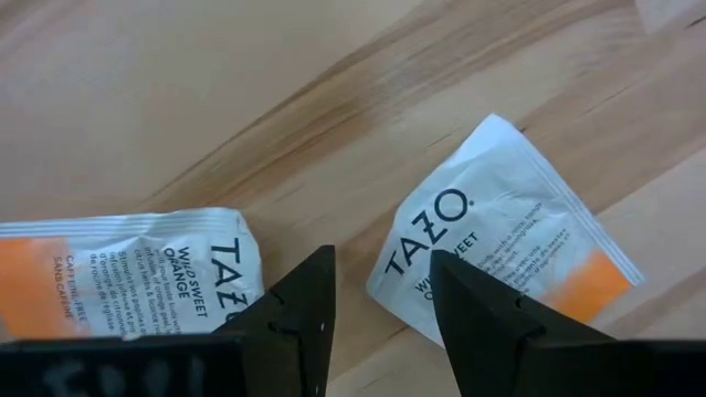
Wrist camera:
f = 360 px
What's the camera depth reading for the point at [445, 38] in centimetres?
The camera is 9.8 centimeters from the point at [445, 38].
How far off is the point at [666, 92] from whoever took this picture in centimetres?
I'd estimate 10.8 centimeters.
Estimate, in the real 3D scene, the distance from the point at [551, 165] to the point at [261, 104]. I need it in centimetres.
My estimate is 9.0 centimeters.
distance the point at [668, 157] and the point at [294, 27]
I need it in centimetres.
I'd say 12.4 centimeters.
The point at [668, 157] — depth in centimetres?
Close to 11.4 centimeters.
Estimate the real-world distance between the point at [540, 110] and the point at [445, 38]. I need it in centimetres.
roughly 3.6 centimeters
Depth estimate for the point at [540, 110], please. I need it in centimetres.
Roughly 10.6 centimeters from the viewpoint.
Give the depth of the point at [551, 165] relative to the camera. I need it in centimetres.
Estimated at 11.2 centimeters.
